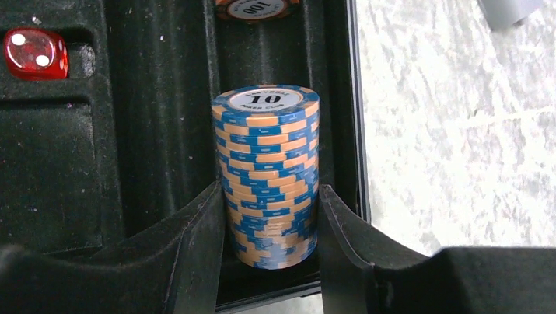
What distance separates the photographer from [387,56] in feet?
0.711

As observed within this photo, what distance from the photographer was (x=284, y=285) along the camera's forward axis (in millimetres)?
160

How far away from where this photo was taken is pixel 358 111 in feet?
0.545

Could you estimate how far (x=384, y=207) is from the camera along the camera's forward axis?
219 mm

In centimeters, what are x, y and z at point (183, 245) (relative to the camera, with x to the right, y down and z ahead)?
(-2.4, 2.3, 8.6)

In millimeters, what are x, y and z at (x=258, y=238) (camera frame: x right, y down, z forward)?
(-7, 31, 128)

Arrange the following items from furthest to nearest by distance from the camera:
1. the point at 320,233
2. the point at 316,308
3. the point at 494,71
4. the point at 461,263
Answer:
1. the point at 494,71
2. the point at 316,308
3. the point at 320,233
4. the point at 461,263

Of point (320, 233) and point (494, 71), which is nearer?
point (320, 233)

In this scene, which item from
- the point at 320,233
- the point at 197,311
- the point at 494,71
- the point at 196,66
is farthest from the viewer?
the point at 494,71

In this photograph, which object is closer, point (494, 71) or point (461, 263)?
point (461, 263)

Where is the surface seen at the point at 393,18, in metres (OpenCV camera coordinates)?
(0.076, -0.091, 0.218)

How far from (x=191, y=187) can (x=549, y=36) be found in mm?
313

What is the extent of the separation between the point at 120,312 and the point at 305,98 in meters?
0.085

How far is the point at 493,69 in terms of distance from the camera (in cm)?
25.1

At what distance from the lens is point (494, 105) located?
0.253 m

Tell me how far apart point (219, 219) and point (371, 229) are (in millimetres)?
61

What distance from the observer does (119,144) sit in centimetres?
14.7

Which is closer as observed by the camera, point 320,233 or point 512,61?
point 320,233

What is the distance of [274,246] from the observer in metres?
0.130

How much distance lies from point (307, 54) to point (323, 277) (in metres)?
0.106

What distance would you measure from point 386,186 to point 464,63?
4.38 inches

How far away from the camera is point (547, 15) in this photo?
0.272m

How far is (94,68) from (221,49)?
0.057m
